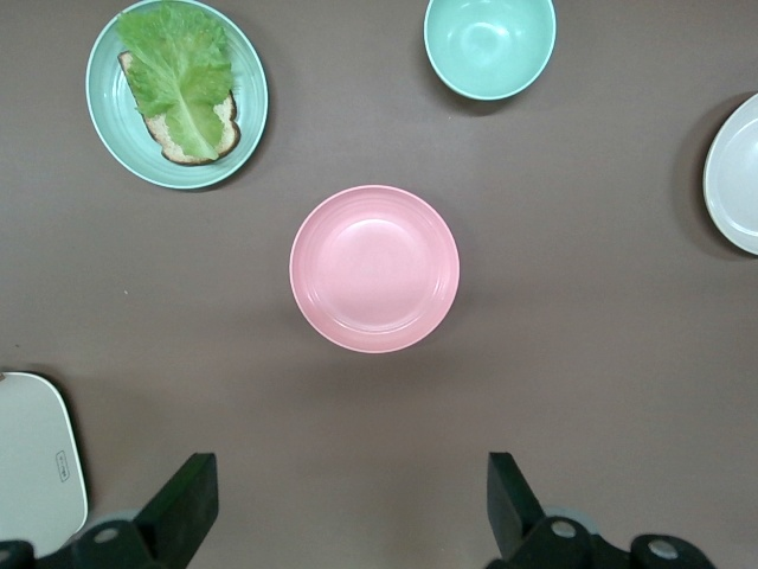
How far am I from the pink plate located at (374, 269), measured at the fingertips?
(A) 23 cm
(B) 40 cm
(C) 72 cm
(B)
